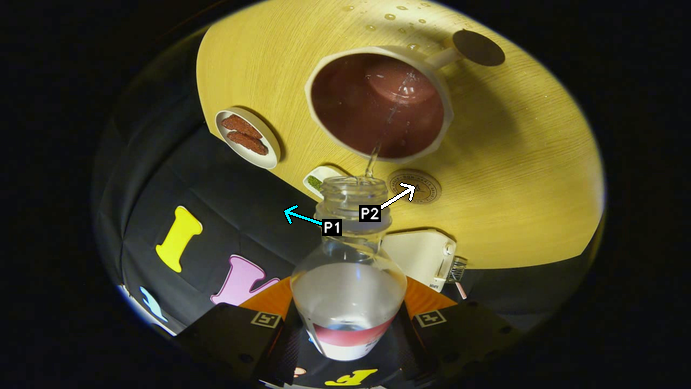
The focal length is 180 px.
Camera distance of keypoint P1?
633 mm
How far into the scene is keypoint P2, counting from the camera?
299 mm
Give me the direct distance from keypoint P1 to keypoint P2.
491 mm
